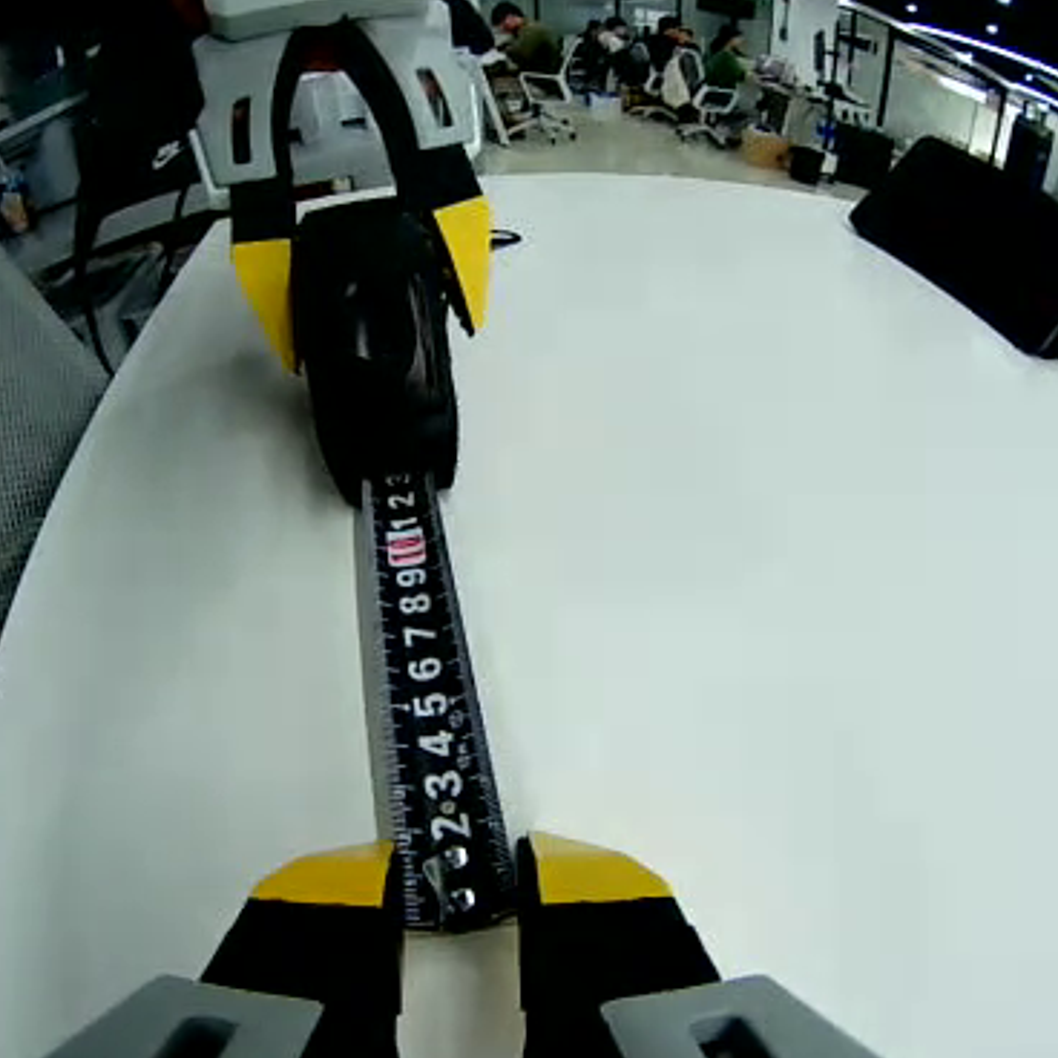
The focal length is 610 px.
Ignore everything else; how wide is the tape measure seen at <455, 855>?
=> Looks like 0.025 meters.
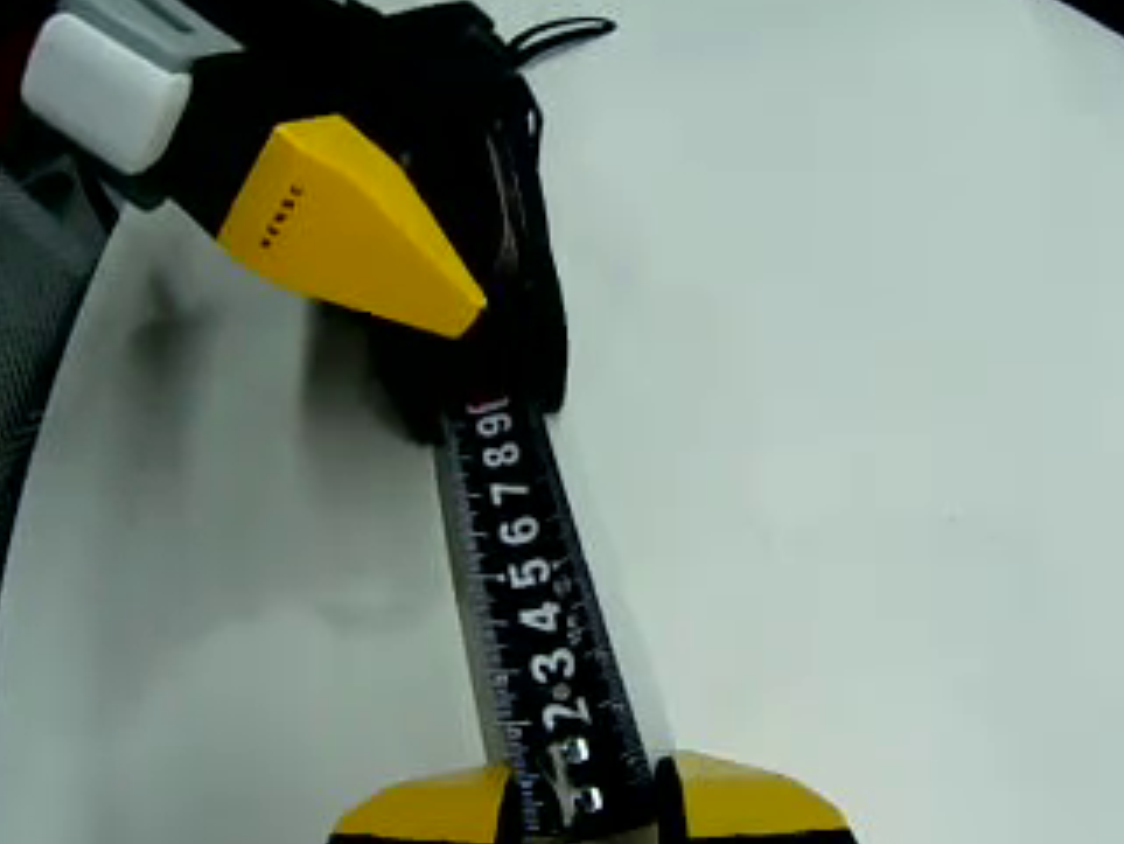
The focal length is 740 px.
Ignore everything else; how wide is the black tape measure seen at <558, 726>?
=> Looks like 0.023 meters.
